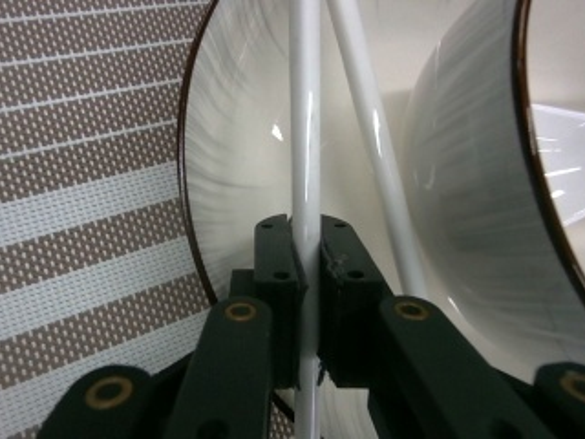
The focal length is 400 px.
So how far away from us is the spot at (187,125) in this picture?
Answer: 8.9 cm
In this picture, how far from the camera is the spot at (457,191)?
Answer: 8.2 cm
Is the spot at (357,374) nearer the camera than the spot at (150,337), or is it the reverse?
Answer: The spot at (357,374)
